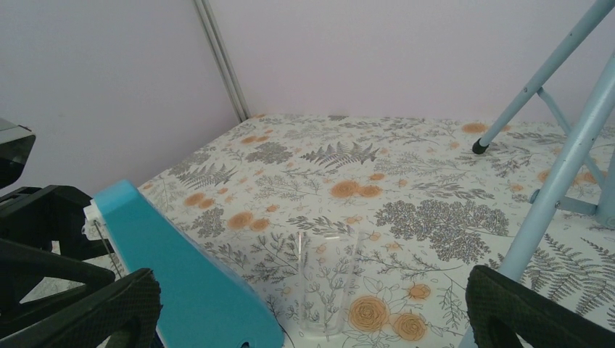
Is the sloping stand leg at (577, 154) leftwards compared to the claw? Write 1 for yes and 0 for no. 0
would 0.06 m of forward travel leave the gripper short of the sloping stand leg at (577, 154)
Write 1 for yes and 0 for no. 1
